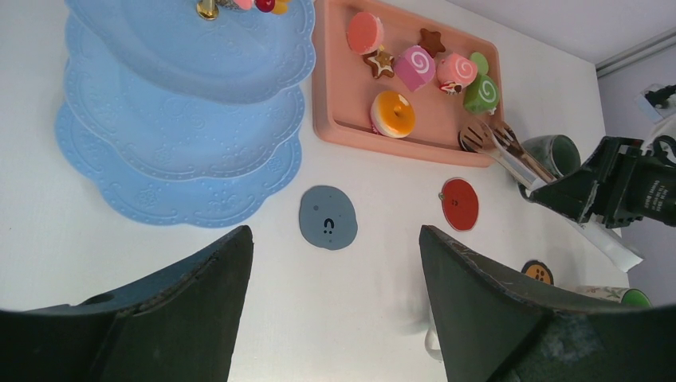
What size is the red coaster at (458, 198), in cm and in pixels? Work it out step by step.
Physical size ≈ 8.6 cm
Opposite edges: (454, 179), (466, 230)
Apparent size = sqrt((466 - 454)^2 + (230 - 179)^2) = 52 px
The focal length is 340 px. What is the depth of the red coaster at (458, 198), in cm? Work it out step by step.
Distance from the camera = focal length * physical size / apparent size = 340 * 8.6 / 52 = 56.2 cm
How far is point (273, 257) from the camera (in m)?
0.42
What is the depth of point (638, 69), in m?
0.79
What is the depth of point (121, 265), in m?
0.36
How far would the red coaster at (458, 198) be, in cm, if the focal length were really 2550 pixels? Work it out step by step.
Distance from the camera = focal length * physical size / apparent size = 2550 * 8.6 / 52 = 421.7 cm
